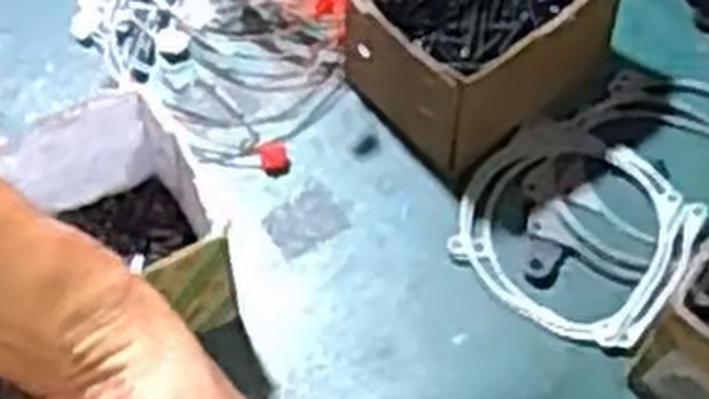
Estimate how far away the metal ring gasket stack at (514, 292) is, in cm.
77.2
